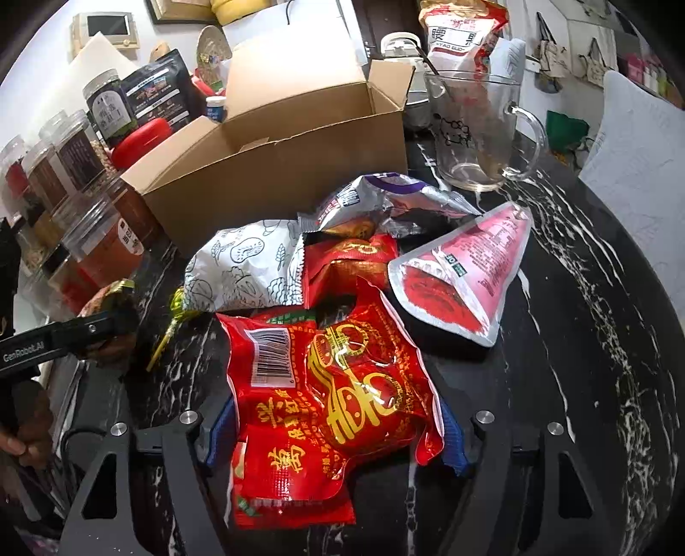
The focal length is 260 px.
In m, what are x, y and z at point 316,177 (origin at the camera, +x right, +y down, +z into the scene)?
(-0.016, -0.084, 0.181)

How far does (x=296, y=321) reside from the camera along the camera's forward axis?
0.151 m

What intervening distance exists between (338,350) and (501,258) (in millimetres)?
119

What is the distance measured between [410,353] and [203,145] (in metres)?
0.358

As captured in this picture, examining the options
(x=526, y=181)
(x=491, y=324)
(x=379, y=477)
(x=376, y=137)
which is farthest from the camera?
(x=526, y=181)

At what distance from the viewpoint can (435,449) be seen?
76mm

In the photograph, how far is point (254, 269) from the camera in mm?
151

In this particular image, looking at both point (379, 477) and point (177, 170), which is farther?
point (177, 170)

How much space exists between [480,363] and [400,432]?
0.064 m

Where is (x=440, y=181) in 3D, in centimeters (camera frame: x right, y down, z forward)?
(10.2, -10.9, 23.1)

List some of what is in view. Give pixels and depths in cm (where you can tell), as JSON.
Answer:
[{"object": "green lollipop", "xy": [176, 317], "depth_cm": 16.9}, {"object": "glass mug", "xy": [480, 133]}, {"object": "small red packet", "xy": [351, 265], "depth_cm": 14.8}, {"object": "red snack packet", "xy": [330, 394], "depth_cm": 9.3}, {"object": "white patterned bag", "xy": [244, 270], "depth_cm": 15.3}, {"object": "pink pouch", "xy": [467, 274], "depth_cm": 13.6}]

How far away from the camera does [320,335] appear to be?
0.361ft

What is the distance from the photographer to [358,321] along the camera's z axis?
4.60 inches

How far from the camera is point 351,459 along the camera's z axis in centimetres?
8.5

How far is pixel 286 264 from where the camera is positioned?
0.510ft

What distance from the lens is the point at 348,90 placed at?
0.983 feet

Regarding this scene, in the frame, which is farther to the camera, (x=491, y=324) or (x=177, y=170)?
(x=177, y=170)

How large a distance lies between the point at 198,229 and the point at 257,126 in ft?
0.769
